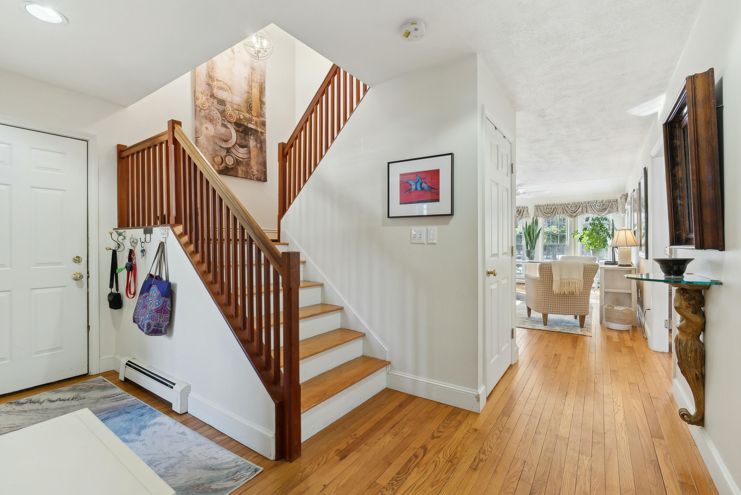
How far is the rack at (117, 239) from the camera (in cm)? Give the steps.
Opposite edges: (117, 230), (117, 251)
True size ~ 18.9 cm
Size in pixels = 251 - 230 = 21 px
Focal length ~ 330 px
Distance from the camera = focal length * true size / size in pixels = 330 * 18.9 / 21 = 297.0 cm
